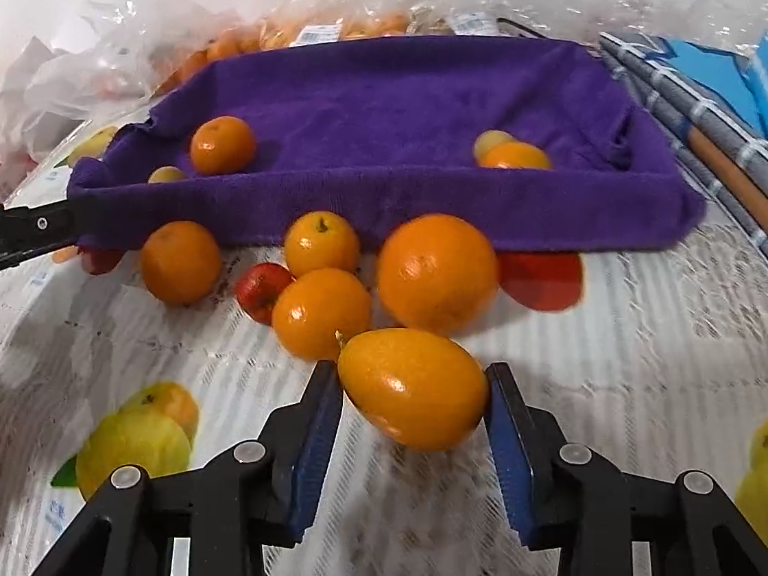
From the image, the width of the egg-shaped orange fruit at 413,398 is estimated at four centimetres.
Of the worktop at 644,348 and the egg-shaped orange fruit at 413,398, the more remote from the camera is the worktop.
